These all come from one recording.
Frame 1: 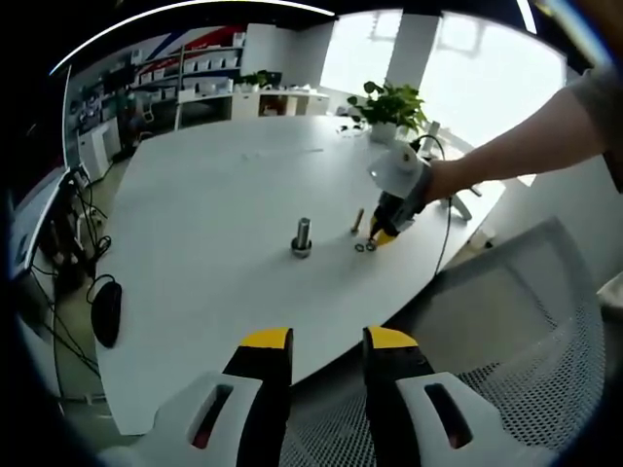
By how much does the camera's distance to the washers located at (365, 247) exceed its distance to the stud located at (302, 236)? 7.1 centimetres.
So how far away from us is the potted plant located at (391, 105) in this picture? 81.0 centimetres.
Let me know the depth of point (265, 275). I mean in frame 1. 30.7 centimetres.
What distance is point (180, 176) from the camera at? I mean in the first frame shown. 46.4 centimetres.
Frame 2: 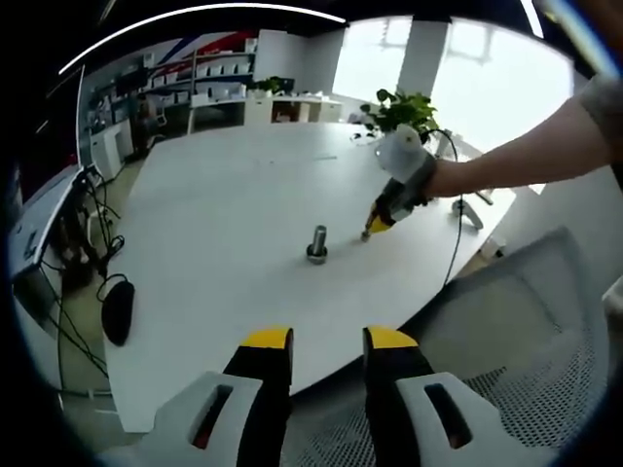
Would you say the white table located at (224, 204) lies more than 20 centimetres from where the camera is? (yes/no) Yes.
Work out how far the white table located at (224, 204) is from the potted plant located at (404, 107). 91.2 centimetres.
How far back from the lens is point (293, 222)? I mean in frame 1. 40.7 centimetres.
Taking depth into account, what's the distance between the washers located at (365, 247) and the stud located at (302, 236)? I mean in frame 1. 13.6 centimetres.
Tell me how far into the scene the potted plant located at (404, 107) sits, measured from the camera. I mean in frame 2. 80.5 centimetres.
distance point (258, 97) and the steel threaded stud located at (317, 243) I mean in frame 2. 320.0 centimetres.
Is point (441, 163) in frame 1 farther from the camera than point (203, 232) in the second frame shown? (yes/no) No.
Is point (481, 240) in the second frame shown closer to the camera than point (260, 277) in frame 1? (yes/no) No.
